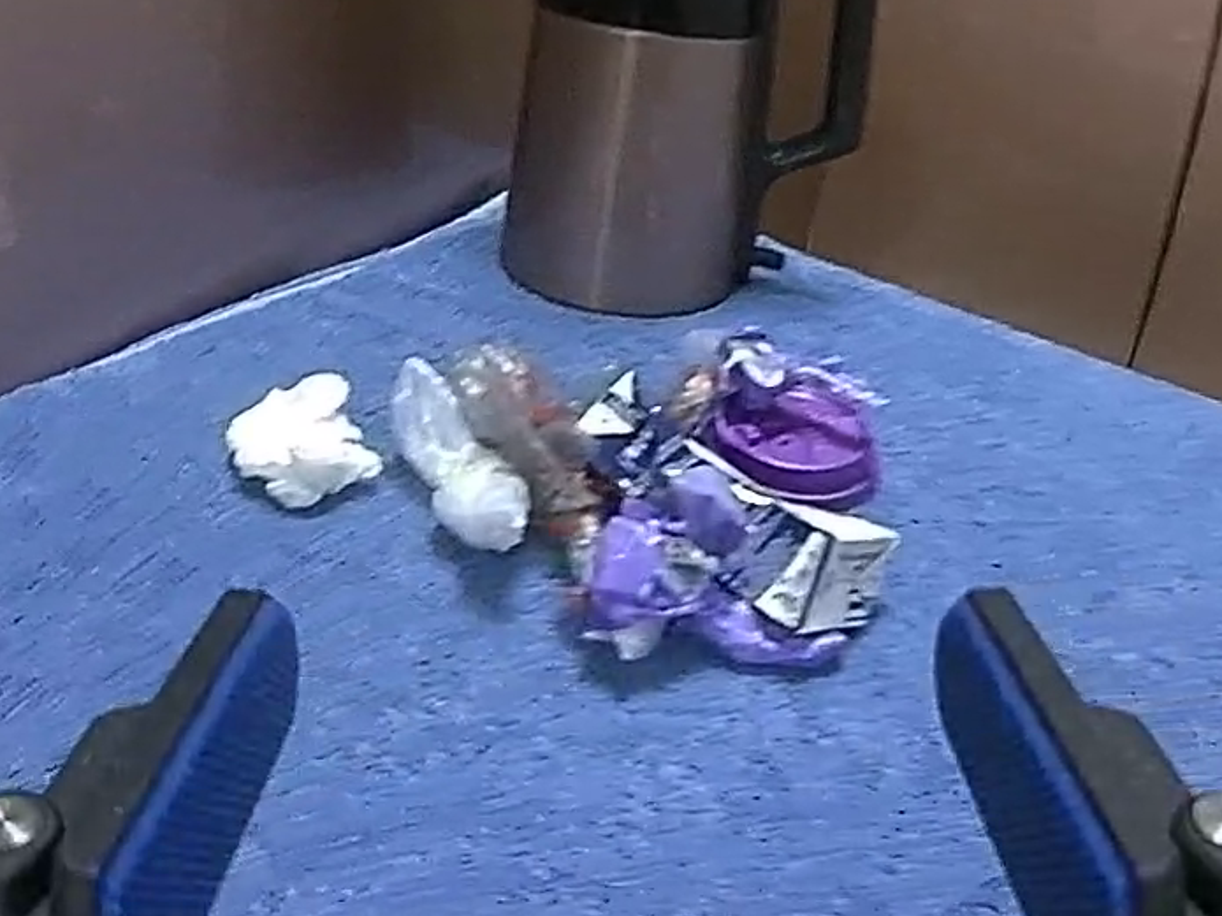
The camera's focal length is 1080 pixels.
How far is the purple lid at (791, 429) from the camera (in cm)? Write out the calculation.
Physical size ~ 7.9 cm
Edges: (720, 395), (878, 472)
Size in the image = sqrt((878 - 720)**2 + (472 - 395)**2) = 176 px
Distance from the camera = focal length * physical size / size in the image = 1080 * 7.9 / 176 = 48.5 cm
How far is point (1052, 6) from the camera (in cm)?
111.0
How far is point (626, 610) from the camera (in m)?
0.342
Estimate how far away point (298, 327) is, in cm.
55.5
